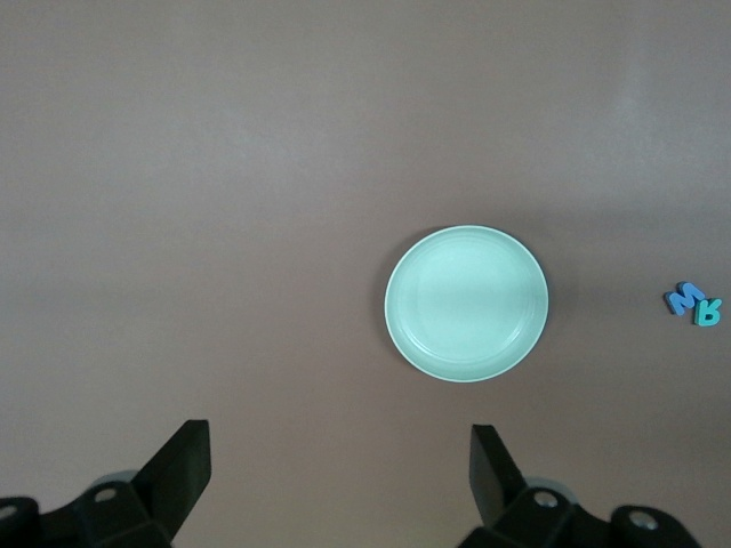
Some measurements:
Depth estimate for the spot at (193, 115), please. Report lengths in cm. 53.5
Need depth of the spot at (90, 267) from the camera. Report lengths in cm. 58.1
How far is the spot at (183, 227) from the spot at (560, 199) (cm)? 47.2
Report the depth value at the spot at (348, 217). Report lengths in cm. 55.3
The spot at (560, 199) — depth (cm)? 53.8
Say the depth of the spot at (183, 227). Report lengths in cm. 56.4
